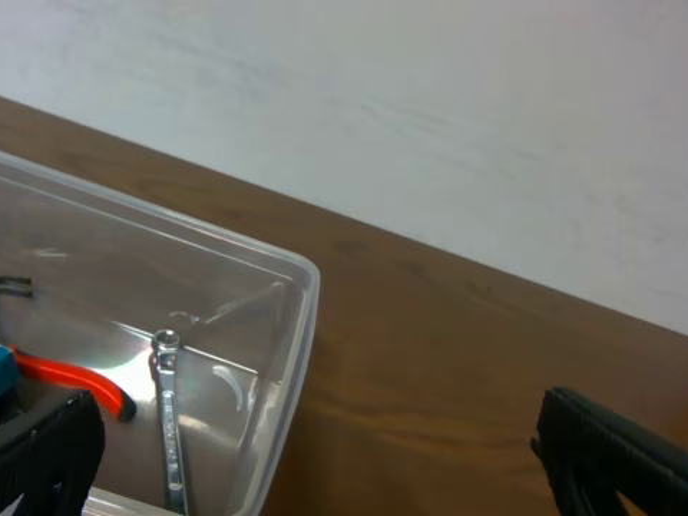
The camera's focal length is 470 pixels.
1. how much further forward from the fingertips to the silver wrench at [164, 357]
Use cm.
19.1 centimetres.
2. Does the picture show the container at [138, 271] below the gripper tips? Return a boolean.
False.
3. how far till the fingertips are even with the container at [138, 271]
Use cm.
21.1 centimetres.
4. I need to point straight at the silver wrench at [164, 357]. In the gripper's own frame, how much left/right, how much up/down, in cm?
10.3 centimetres to the left / 12.7 centimetres down.
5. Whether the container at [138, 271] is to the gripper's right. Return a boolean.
False
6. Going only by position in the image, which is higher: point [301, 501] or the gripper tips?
The gripper tips.
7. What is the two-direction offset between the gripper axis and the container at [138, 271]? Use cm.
11.9 centimetres to the left / 7.0 centimetres down.
